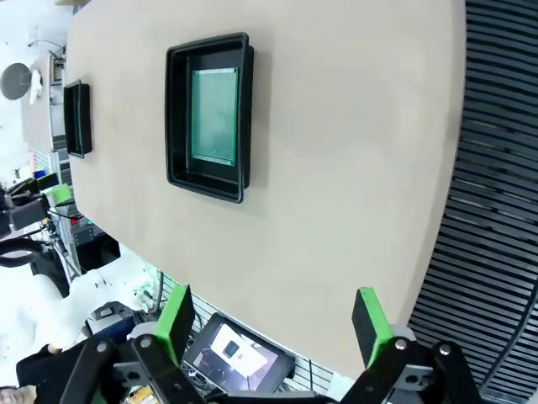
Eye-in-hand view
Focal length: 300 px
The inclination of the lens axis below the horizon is 50°.
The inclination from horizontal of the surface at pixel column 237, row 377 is 57°.
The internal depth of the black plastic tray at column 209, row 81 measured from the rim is 0.031 m.
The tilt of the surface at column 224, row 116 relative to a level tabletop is 0°.
